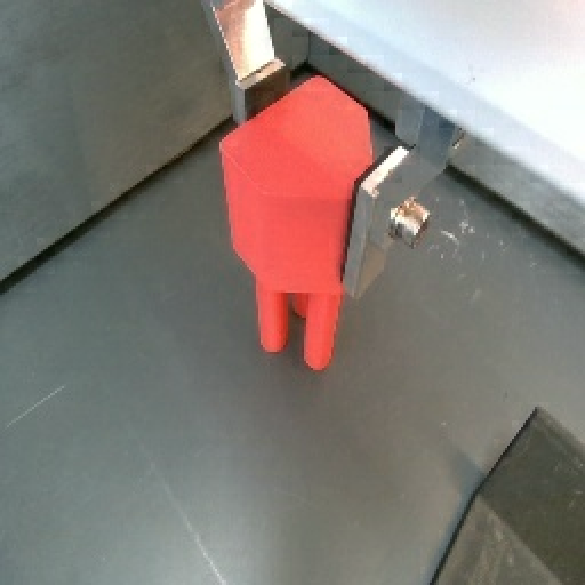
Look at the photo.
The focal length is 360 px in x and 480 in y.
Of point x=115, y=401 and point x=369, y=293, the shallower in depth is point x=115, y=401.
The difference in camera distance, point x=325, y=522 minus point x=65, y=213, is -6.5 centimetres.
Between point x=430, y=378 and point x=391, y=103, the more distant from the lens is point x=391, y=103.
